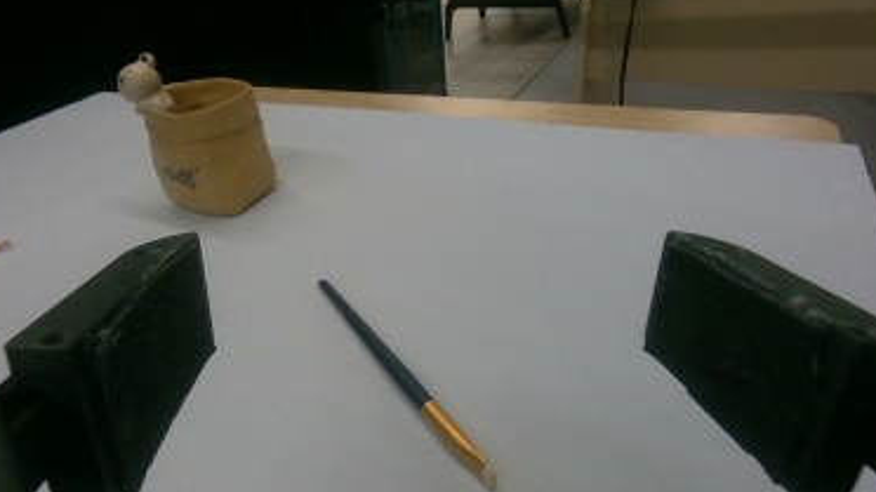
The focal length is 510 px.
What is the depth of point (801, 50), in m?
1.23
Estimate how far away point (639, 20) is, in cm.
136.6
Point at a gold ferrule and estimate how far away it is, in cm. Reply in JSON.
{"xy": [450, 431], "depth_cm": 19.1}
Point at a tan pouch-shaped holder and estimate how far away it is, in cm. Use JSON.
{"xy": [215, 165], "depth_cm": 33.9}
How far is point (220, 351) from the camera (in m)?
0.25
